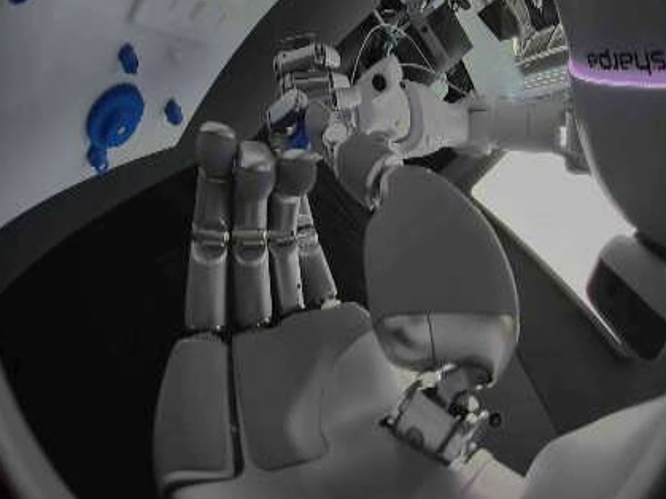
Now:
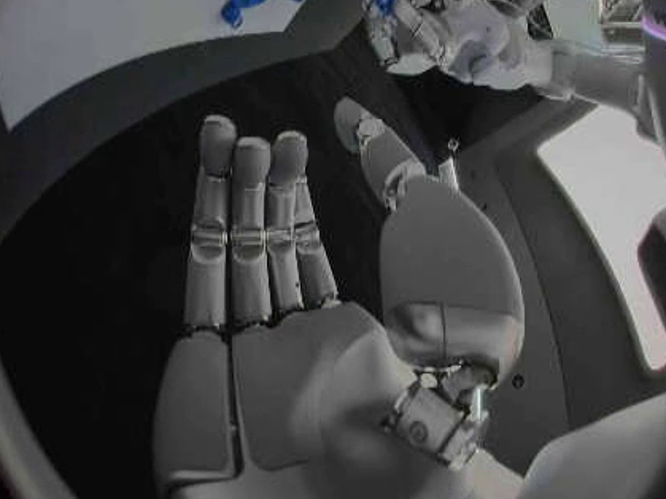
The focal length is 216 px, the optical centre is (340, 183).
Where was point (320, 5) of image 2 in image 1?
[217, 112]
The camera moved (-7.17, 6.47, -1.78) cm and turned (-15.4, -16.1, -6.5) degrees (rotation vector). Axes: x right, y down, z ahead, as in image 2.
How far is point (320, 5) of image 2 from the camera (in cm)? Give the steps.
Match in image 1: (217, 112)
Lens distortion: too large to triangulate
Estimated depth ≈ 38.9 cm
